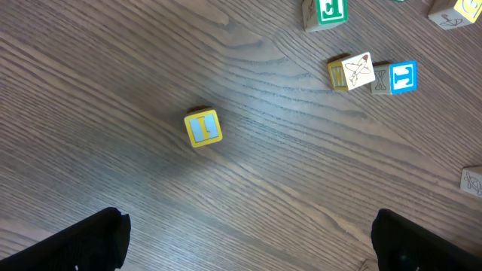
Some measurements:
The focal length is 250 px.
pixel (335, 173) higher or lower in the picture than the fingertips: higher
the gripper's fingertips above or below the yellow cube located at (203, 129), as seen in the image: below
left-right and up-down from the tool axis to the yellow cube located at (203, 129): left by 3.5 cm, down by 2.1 cm
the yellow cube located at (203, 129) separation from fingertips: 14.0 cm
